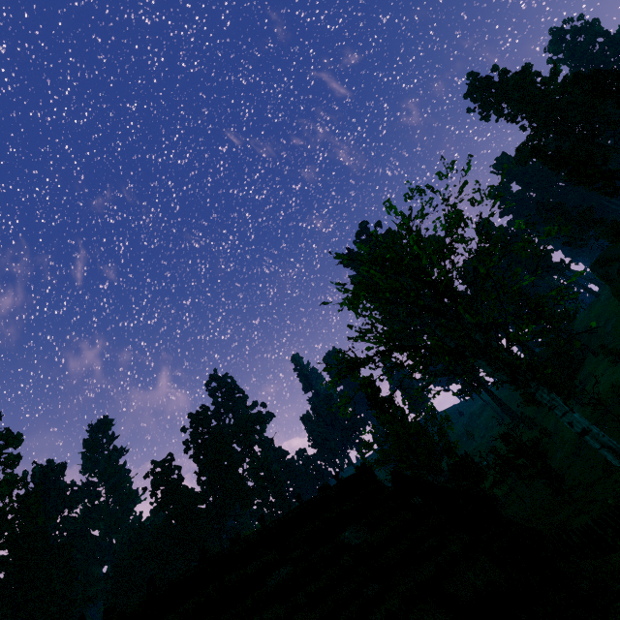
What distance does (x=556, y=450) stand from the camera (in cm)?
4559

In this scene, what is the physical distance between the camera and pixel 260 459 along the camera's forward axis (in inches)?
2608

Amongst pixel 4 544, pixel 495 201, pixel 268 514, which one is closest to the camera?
pixel 495 201

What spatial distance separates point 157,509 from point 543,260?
101 m

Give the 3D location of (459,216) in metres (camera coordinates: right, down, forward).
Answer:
(5.15, -3.22, 10.67)

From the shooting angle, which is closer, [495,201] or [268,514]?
[495,201]

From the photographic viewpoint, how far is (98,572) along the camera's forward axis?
240 ft

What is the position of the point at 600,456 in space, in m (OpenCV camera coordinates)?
(26.70, 13.51, 28.53)

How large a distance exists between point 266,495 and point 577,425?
2995 inches

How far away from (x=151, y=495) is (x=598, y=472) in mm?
67040

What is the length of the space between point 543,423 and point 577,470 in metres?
32.7

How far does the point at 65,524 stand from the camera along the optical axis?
7875 centimetres

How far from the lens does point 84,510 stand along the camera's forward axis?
249 ft

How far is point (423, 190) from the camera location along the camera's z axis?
1284cm

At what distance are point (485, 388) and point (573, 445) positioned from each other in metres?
32.0

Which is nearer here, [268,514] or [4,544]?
[4,544]

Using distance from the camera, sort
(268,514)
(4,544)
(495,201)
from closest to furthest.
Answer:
(495,201), (4,544), (268,514)

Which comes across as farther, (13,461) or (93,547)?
(93,547)

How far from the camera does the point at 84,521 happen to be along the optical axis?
7725cm

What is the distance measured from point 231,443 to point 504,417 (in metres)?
66.8

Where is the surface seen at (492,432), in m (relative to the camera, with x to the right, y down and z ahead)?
(45.98, 30.86, 78.06)

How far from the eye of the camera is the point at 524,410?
70.9 m

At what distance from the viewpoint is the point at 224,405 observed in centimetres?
7869
